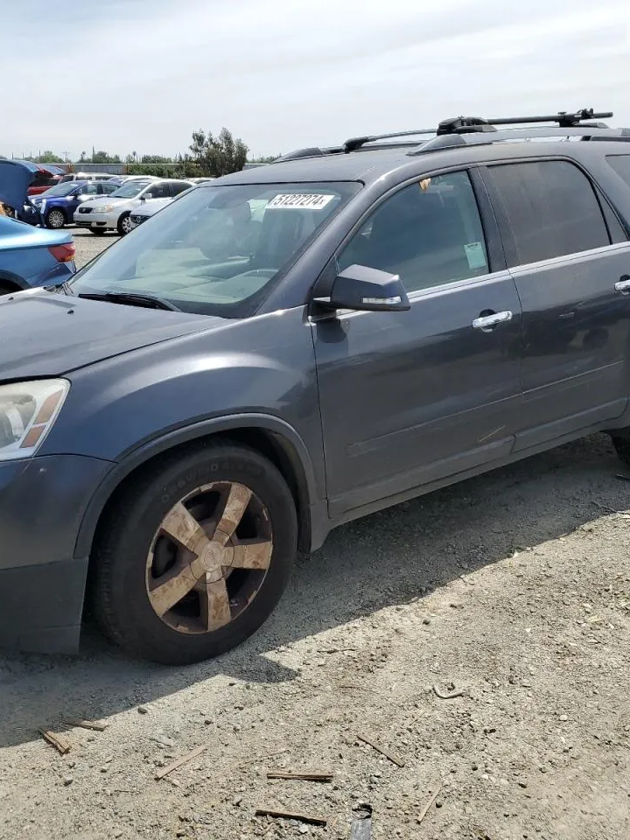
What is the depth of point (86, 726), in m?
2.906
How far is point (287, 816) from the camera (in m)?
2.492
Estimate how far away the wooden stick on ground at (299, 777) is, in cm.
264.1
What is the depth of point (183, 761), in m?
2.730
